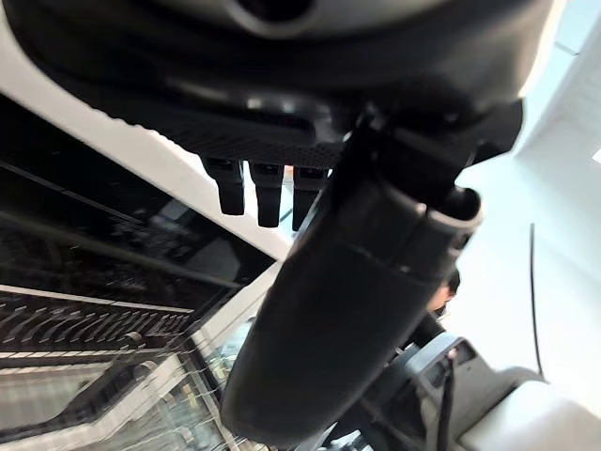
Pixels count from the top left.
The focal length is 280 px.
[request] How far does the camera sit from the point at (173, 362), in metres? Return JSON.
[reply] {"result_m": 0.654}
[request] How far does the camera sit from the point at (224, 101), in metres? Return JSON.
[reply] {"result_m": 0.053}
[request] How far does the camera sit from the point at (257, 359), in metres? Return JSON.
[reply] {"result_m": 0.073}
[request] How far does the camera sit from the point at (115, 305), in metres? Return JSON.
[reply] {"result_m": 0.435}
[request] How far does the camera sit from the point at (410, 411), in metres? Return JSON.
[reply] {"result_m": 0.221}
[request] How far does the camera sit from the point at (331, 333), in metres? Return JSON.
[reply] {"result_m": 0.064}
